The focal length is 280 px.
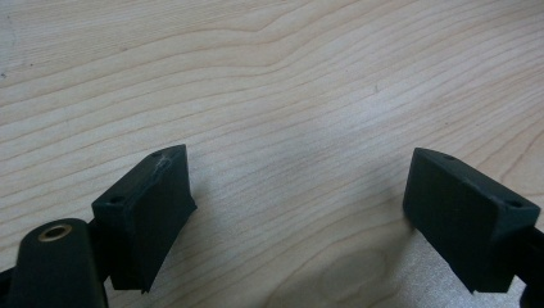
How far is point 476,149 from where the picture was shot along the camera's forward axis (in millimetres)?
111

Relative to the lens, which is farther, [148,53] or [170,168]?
[148,53]

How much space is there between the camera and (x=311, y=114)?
118 mm

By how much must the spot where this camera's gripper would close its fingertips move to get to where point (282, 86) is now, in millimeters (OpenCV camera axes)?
(-5, -37, 12)

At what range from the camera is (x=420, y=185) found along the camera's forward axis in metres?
0.08

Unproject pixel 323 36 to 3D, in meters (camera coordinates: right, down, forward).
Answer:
(0.027, -0.059, 0.139)

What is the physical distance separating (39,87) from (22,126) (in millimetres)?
20

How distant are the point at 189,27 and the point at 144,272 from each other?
122 mm

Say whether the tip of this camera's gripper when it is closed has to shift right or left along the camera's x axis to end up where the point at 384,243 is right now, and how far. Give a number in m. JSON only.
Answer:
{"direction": "right", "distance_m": 0.029}

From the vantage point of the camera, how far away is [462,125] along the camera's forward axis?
0.12m

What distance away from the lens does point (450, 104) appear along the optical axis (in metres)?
0.12

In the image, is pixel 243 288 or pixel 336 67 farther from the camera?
pixel 336 67

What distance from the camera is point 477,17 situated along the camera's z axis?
5.78 inches

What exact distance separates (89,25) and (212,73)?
7.4 cm

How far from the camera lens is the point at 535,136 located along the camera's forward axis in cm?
11.3

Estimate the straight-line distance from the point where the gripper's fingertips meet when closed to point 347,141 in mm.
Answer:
23

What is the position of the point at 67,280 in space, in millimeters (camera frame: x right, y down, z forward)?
(-34, 21, 46)

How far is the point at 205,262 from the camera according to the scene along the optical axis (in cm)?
9.2

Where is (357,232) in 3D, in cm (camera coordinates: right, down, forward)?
(3.0, 2.8, 9.7)

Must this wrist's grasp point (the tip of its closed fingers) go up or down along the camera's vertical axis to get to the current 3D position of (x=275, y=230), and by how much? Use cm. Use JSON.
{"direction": "down", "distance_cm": 2.0}

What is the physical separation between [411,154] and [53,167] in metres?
0.14

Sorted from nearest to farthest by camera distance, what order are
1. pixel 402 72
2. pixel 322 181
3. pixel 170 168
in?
pixel 170 168 → pixel 322 181 → pixel 402 72

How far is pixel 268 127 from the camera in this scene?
115 millimetres

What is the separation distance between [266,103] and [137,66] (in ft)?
0.21

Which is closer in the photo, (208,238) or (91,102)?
(208,238)

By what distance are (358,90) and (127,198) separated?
10.3 centimetres

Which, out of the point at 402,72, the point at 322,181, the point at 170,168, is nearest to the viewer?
the point at 170,168
